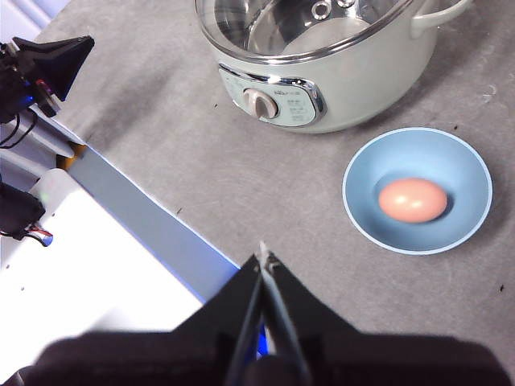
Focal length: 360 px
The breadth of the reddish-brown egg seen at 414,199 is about 1.7 inches.
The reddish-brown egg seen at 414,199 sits 13.1 inches from the camera.
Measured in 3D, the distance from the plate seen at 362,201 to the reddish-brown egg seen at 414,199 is 1.9 inches.
